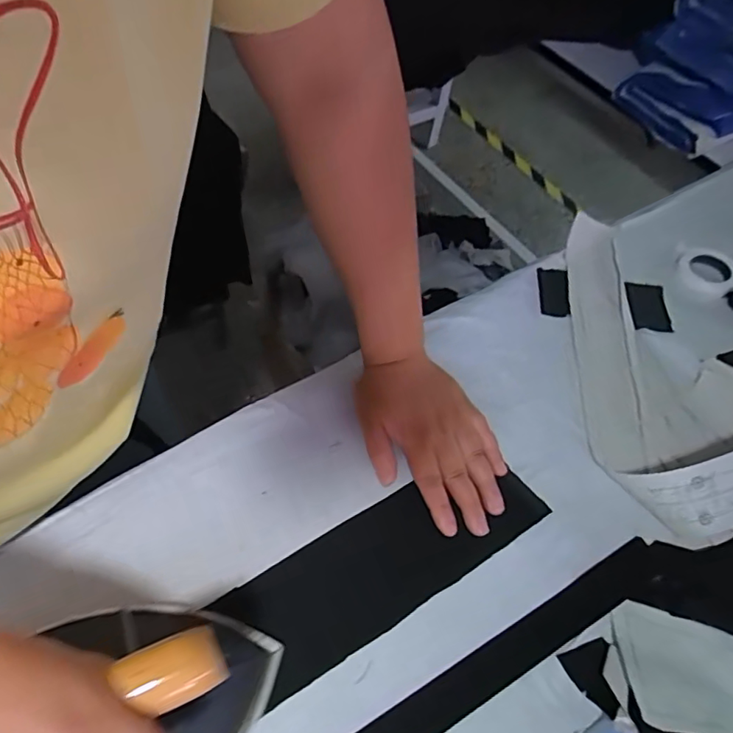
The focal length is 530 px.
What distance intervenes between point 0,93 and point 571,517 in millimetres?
446

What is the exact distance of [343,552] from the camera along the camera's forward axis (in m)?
0.381

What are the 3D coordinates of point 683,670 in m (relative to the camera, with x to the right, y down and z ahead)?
(0.211, 0.206, 0.354)

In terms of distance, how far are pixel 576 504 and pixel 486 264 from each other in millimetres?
794

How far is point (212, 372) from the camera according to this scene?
54.11 inches

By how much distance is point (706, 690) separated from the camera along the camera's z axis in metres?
0.343

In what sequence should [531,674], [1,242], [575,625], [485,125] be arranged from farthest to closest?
[485,125], [575,625], [531,674], [1,242]

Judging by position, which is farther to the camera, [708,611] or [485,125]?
[485,125]

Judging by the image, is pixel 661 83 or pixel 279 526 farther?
pixel 661 83

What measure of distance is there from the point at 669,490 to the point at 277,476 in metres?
0.298

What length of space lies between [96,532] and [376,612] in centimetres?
22.0

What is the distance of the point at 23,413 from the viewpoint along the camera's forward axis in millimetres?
253

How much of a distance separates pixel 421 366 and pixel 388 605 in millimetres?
191

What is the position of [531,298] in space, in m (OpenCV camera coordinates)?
(0.159, -0.060, 0.565)

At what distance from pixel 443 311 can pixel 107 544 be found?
0.374 metres

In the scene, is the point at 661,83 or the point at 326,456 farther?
the point at 661,83

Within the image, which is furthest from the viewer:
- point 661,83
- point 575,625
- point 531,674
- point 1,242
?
point 661,83

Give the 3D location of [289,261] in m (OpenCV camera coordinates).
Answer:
(-0.153, -0.193, 1.063)

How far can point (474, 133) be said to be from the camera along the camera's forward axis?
2.386 m

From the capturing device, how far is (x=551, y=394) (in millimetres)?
491

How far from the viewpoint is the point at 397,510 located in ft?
1.325

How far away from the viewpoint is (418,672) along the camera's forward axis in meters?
0.344

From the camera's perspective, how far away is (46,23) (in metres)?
0.170
